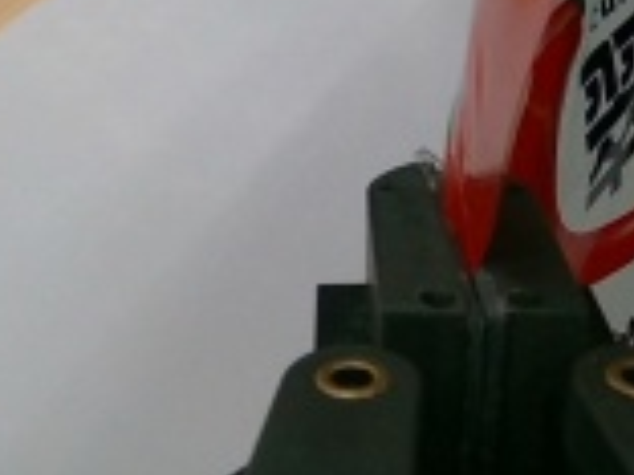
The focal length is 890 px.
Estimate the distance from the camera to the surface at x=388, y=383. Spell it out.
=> Seven centimetres
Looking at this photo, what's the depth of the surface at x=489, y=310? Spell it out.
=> Eight centimetres
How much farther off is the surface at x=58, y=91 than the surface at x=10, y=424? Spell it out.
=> Twelve centimetres
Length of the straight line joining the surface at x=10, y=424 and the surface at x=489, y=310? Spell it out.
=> Twenty-four centimetres
